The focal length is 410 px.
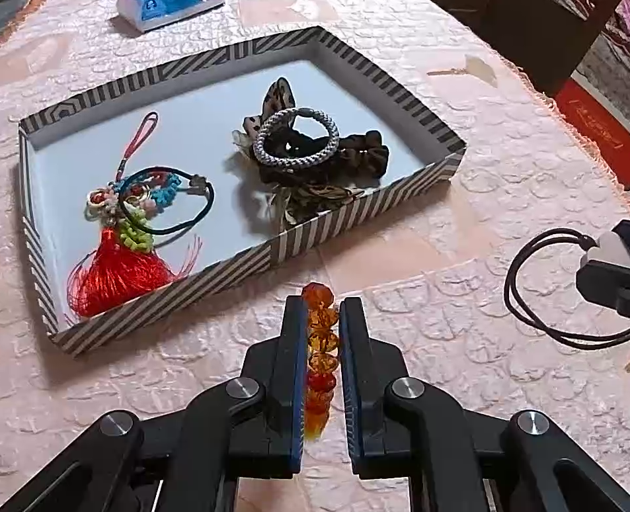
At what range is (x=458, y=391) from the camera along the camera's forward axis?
9.26 inches

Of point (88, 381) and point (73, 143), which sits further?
point (73, 143)

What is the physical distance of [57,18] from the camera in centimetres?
46.4

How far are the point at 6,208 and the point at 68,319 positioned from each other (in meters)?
0.135

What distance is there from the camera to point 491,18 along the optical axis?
2.883 feet

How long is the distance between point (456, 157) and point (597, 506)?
0.959 ft

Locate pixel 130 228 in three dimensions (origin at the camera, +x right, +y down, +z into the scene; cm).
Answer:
(-13.1, -1.7, 26.8)

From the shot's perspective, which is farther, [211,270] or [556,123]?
[556,123]

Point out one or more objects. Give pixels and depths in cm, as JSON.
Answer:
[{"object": "striped tray", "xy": [359, 215], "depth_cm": 28.5}]

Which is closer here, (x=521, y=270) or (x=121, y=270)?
(x=121, y=270)

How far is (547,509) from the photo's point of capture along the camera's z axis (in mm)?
46

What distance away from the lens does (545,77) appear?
0.778m

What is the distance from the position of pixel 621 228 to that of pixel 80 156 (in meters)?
0.395

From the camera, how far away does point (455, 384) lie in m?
0.238

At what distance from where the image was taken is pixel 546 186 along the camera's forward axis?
1.130 feet

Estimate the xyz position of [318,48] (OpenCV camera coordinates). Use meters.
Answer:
(0.004, -0.229, 0.411)

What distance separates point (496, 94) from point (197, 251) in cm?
38.2

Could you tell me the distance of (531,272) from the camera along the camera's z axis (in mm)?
289
